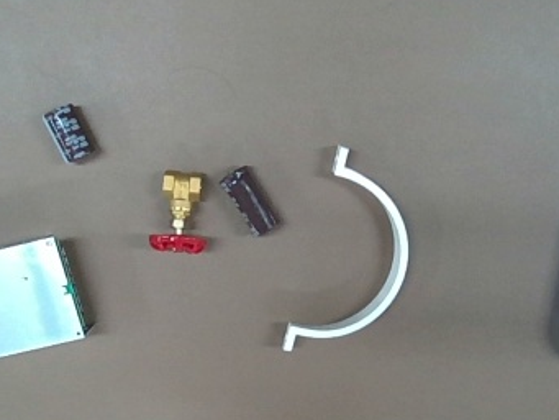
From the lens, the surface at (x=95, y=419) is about 0.625 meters away.
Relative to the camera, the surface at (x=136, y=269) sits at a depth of 0.608 meters.
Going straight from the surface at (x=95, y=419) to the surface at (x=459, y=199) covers 0.422 meters.
